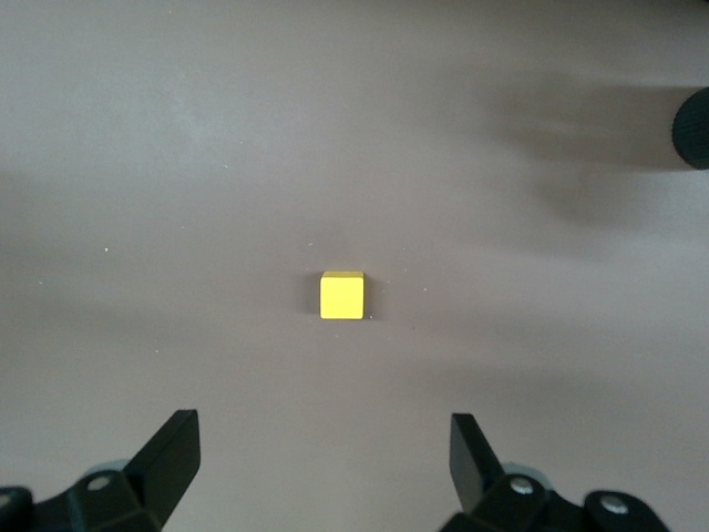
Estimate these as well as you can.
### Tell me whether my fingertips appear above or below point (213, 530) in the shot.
above

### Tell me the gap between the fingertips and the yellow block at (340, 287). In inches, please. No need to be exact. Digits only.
13

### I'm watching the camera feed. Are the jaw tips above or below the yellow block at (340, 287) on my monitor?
below

